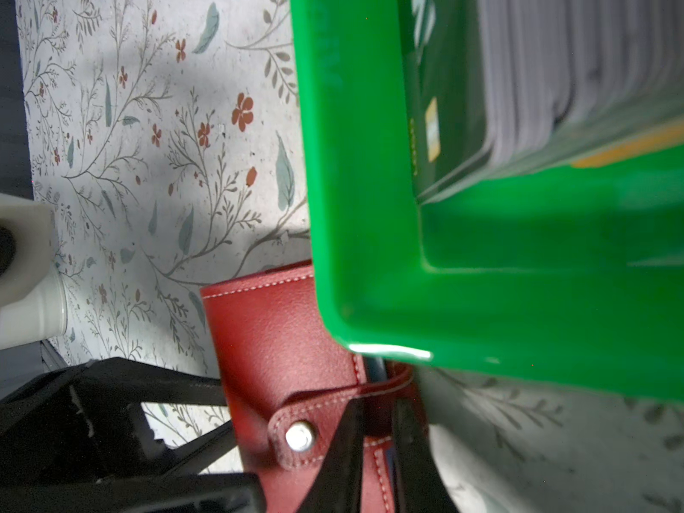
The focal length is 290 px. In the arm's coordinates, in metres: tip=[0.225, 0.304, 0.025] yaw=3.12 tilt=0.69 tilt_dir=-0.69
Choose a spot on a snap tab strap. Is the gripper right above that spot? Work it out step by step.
Snap tab strap: pixel (338, 395)
Where the gripper would land: (376, 414)
Error right in the image ≈ -0.011 m
Error up in the image ≈ 0.007 m
Image right, in the arm's axes = (cos(yaw), sin(yaw)) = (cos(3.12), sin(3.12)) = (-1.000, 0.022)
Image up, in the arm's axes = (-sin(yaw), cos(yaw)) = (-0.022, -1.000)
Move = error right · image right + error up · image up = -0.011 · (-1.000, 0.022) + 0.007 · (-0.022, -1.000) = (0.011, -0.007) m
Goal = tip + move = (0.225, 0.304) + (0.011, -0.007) = (0.236, 0.297) m
Distance to move = √(0.011² + (-0.007)²) = 0.013 m
Lined up (within 0.02 m)? 0.013 < 0.02, so yes
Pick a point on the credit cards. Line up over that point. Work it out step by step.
Credit cards: pixel (605, 66)
Where the gripper would land: (376, 414)
Error right in the image ≈ 0.053 m
Error up in the image ≈ 0.073 m
Image right, in the arm's axes = (cos(yaw), sin(yaw)) = (cos(3.12), sin(3.12)) = (-1.000, 0.022)
Image up, in the arm's axes = (-sin(yaw), cos(yaw)) = (-0.022, -1.000)
Move = error right · image right + error up · image up = 0.053 · (-1.000, 0.022) + 0.073 · (-0.022, -1.000) = (-0.055, -0.072) m
Goal = tip + move = (0.225, 0.304) + (-0.055, -0.072) = (0.170, 0.232) m
Distance to move = √((-0.055)² + (-0.072)²) = 0.091 m
Lined up already (within 0.02 m)? 0.091 ≥ 0.02, so no
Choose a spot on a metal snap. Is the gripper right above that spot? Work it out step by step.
Metal snap: pixel (300, 436)
Where the gripper would land: (376, 414)
Error right in the image ≈ -0.022 m
Error up in the image ≈ -0.007 m
Image right, in the arm's axes = (cos(yaw), sin(yaw)) = (cos(3.12), sin(3.12)) = (-1.000, 0.022)
Image up, in the arm's axes = (-sin(yaw), cos(yaw)) = (-0.022, -1.000)
Move = error right · image right + error up · image up = -0.022 · (-1.000, 0.022) + (-0.007) · (-0.022, -1.000) = (0.022, 0.007) m
Goal = tip + move = (0.225, 0.304) + (0.022, 0.007) = (0.247, 0.311) m
Distance to move = √(0.022² + 0.007²) = 0.023 m
Lined up (within 0.02 m)? 0.023 ≥ 0.02, so no
